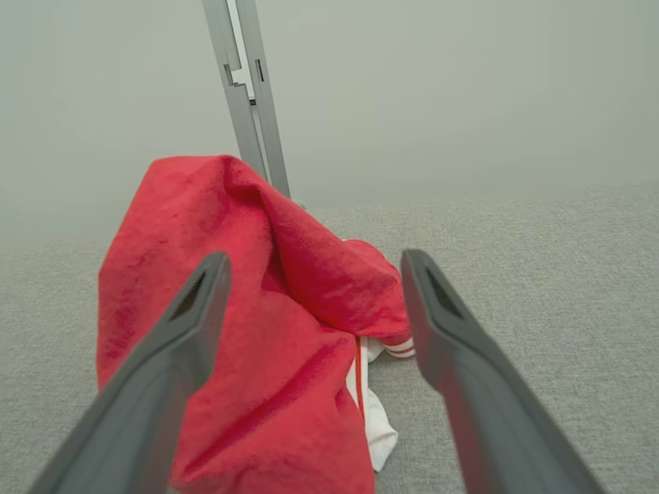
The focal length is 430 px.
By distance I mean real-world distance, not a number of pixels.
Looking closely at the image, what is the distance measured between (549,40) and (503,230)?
0.438 metres

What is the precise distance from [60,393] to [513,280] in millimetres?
320

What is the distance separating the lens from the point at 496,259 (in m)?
0.342

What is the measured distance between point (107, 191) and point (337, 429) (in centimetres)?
79.7

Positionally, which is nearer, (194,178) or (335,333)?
(194,178)

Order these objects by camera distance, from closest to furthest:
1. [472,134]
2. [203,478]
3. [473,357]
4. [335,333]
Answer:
1. [473,357]
2. [203,478]
3. [335,333]
4. [472,134]

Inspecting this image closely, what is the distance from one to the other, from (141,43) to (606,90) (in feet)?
2.475

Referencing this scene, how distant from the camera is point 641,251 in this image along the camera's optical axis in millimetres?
335

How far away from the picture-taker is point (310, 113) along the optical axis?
72.4 centimetres

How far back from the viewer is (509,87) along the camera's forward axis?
0.686 m

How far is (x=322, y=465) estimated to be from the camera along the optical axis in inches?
6.54

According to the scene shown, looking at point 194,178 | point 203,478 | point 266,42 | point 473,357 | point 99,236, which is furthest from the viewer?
point 266,42

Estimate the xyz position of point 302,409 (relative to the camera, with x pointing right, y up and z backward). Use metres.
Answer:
(-0.011, -0.066, -0.176)

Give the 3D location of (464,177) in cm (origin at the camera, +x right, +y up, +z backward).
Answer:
(23.7, 12.4, -76.6)

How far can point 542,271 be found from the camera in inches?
12.75

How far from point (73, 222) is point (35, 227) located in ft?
0.311

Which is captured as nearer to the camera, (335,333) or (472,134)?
(335,333)

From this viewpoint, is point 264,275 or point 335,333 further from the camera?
point 335,333

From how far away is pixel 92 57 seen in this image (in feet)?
2.254

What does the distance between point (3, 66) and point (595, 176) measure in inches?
41.60

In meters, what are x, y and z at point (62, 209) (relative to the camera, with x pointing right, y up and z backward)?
(-0.550, 0.076, -0.837)

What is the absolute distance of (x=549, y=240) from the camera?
1.181 ft

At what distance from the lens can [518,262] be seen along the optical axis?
0.336 m
